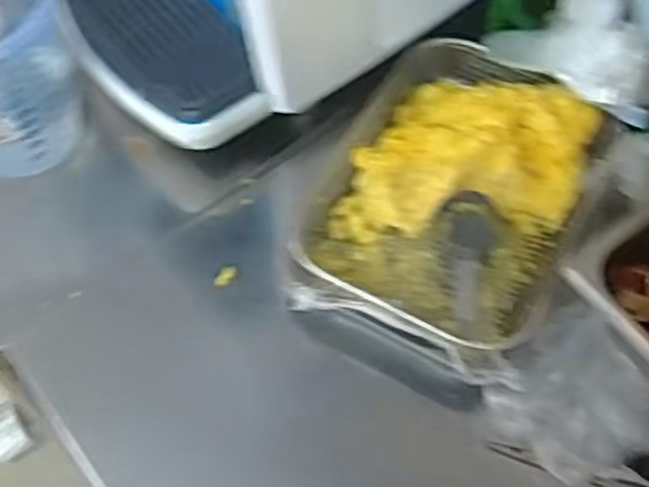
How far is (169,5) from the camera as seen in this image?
758 mm

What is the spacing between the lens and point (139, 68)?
0.742 meters

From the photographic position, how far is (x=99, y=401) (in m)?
0.934

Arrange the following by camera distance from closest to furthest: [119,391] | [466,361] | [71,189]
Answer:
[466,361] → [71,189] → [119,391]

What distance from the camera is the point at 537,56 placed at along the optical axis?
2.261ft

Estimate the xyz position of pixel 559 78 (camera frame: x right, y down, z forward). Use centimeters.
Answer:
(20.1, -14.1, 68.3)

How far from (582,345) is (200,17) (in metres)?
0.444

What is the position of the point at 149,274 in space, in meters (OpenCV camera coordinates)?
(-0.195, 0.035, 0.902)

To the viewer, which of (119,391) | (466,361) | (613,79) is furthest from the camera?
(119,391)

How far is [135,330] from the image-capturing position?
92.2cm

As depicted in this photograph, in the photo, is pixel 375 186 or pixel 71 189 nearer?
pixel 375 186

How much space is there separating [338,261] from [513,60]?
0.233 m

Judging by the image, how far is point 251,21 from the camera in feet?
2.032

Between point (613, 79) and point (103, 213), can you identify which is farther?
point (103, 213)

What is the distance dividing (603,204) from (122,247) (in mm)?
504

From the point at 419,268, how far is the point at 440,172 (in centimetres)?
8.8

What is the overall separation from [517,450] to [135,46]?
1.604 feet

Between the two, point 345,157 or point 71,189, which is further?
point 71,189

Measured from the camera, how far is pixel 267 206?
85.6 centimetres

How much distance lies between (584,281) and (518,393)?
96mm

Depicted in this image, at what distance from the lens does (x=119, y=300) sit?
907 mm

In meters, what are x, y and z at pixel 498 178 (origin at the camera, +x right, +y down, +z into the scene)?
(0.152, -0.056, 0.699)

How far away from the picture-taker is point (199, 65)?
0.726 metres
